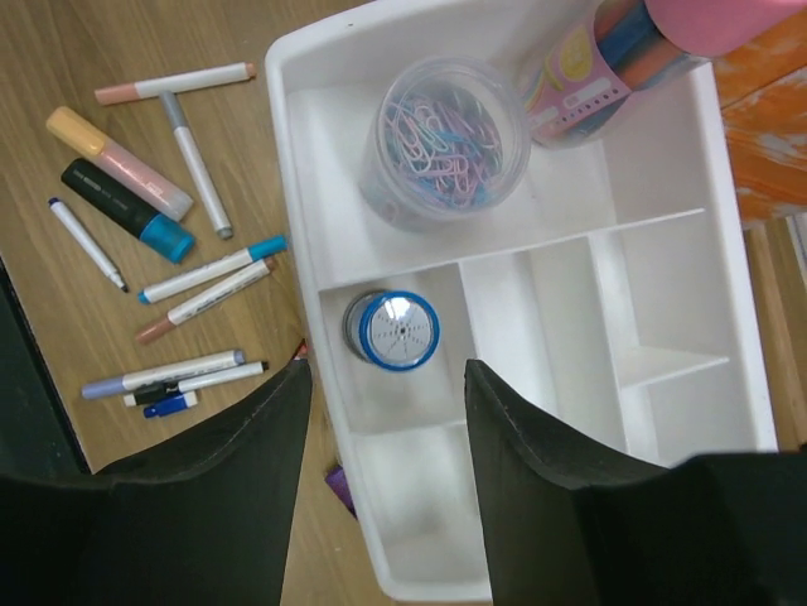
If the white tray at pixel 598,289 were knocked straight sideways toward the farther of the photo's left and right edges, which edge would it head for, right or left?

Left.

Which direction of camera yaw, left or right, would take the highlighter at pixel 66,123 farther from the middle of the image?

Right.

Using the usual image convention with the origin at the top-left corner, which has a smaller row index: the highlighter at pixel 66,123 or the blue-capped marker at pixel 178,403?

The highlighter.

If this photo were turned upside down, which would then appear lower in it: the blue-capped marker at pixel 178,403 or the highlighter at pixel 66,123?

The highlighter.

